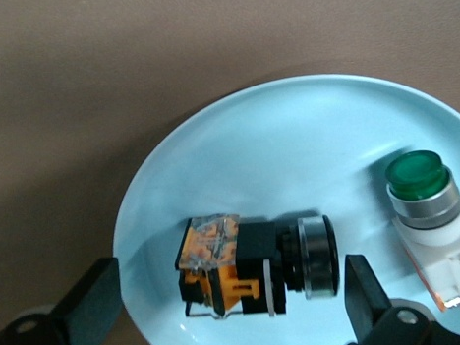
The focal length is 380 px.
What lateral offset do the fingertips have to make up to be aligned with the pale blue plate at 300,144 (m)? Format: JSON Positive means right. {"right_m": 0.029}
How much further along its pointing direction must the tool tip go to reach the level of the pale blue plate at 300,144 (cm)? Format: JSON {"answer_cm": 0.8}
